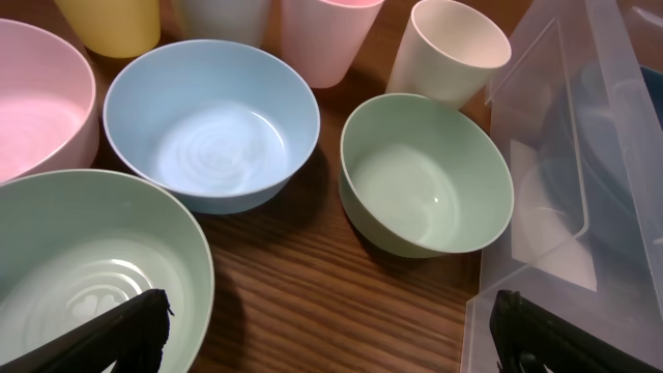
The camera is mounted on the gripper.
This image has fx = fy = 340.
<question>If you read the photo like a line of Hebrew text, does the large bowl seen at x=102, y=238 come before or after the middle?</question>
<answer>After.</answer>
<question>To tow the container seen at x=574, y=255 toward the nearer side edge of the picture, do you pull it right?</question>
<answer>Yes.</answer>
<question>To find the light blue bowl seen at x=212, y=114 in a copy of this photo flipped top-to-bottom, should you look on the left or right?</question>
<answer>Left.</answer>
